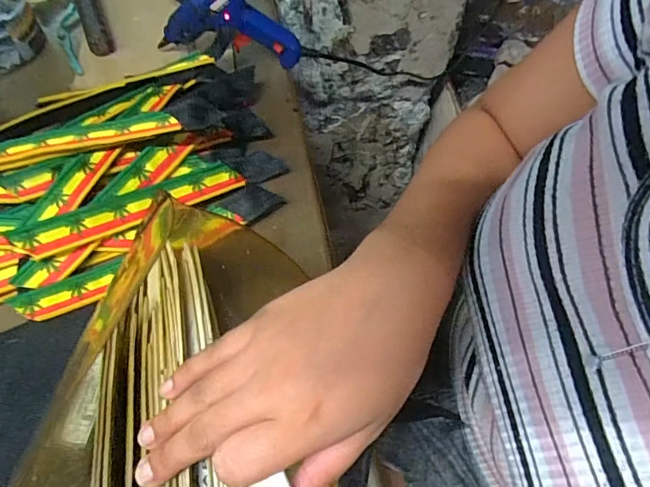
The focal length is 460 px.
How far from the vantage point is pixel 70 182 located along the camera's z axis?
1.133 feet

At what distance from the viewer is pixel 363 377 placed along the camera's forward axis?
194mm

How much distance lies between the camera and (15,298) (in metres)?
0.32

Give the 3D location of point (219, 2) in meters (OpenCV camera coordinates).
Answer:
(-0.096, -0.219, 0.406)

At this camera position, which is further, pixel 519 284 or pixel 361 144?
pixel 361 144

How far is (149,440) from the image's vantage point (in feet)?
0.74

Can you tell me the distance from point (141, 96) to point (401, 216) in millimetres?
289

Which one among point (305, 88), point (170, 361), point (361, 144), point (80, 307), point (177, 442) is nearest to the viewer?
point (177, 442)

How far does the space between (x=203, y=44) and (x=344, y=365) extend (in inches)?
15.00

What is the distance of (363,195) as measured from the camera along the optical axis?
2.635 feet

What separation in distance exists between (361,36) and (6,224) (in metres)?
0.39

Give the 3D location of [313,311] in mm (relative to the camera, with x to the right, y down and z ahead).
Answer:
(-5, 31, 209)

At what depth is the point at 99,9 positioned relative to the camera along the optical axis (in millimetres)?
504

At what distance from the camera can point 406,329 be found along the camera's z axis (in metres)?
0.20

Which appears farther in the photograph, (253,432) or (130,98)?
(130,98)

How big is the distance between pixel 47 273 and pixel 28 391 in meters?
0.08

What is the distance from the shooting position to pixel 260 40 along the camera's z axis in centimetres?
44.0

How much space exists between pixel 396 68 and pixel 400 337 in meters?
0.44

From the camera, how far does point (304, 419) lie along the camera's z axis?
0.19m

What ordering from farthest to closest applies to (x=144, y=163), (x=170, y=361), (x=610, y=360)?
1. (x=144, y=163)
2. (x=170, y=361)
3. (x=610, y=360)

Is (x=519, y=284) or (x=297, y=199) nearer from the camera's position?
(x=519, y=284)

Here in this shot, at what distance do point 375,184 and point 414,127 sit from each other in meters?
0.14

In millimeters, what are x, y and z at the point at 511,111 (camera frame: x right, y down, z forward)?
(125, -89, 311)
